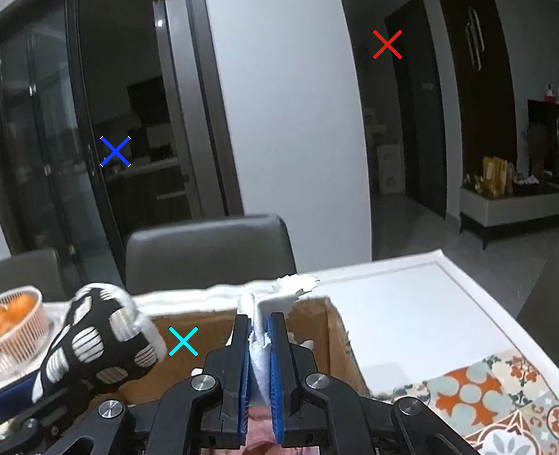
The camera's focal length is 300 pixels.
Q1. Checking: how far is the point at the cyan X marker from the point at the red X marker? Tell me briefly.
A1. Roughly 3.68 metres in a straight line.

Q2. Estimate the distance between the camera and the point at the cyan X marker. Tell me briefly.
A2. 0.23 metres or so.

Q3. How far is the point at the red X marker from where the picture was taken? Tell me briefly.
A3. 2.86 metres, roughly.

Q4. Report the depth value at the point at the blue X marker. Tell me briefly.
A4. Roughly 3.25 metres.

